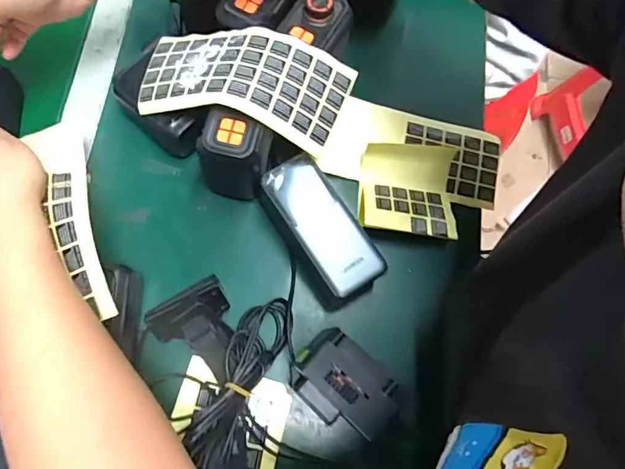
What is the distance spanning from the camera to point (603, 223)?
0.227 metres

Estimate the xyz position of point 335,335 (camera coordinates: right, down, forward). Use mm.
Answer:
(16, 77, 349)

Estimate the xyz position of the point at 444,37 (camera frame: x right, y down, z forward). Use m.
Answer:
(0.149, -0.225, 0.535)

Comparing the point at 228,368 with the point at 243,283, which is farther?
the point at 243,283

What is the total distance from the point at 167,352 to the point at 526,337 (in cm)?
29.1

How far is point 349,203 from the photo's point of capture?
461 millimetres

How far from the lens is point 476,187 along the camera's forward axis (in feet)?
1.539

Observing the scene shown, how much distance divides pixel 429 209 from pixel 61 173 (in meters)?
0.330

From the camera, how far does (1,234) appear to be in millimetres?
280

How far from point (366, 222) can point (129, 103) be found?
0.247 metres

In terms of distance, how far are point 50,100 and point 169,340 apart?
32.5 cm

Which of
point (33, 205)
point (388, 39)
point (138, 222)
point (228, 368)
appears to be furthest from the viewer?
point (388, 39)

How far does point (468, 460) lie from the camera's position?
256 mm

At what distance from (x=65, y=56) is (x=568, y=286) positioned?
53.2 cm

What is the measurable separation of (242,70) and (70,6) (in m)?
0.146

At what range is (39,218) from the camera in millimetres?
295

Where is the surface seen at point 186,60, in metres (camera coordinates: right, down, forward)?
(-0.113, -0.154, 0.396)

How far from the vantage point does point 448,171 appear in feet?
1.511

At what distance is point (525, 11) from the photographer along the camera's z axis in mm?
284

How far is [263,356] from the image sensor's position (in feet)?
1.230

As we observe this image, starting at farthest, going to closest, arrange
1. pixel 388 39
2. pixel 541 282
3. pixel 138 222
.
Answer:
1. pixel 388 39
2. pixel 138 222
3. pixel 541 282

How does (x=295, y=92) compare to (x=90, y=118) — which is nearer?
(x=295, y=92)

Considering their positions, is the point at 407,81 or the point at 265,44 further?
the point at 407,81
